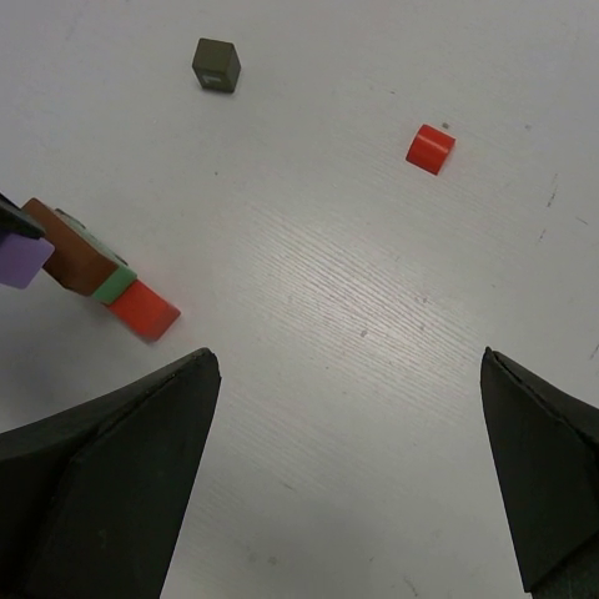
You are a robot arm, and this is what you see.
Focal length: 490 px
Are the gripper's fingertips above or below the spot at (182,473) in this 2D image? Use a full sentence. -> In the 2D image, the gripper's fingertips are above the spot at (182,473).
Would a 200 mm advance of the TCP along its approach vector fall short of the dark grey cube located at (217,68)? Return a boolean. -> True
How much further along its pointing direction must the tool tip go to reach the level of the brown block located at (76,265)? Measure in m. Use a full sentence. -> The gripper's remaining advance to be level with the brown block located at (76,265) is 0.129 m.
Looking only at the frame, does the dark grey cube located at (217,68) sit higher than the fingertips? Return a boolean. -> True.
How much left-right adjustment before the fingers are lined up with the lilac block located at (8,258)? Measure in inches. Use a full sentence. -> Seen from the wrist camera, the lilac block located at (8,258) is offset from the fingertips by 7.3 in to the left.
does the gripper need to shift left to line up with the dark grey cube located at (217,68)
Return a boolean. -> True
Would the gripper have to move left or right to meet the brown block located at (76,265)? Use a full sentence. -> Compared with the jaws, the brown block located at (76,265) is off to the left.
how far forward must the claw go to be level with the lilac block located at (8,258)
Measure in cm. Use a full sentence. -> The gripper's remaining advance to be level with the lilac block located at (8,258) is 9.7 cm.
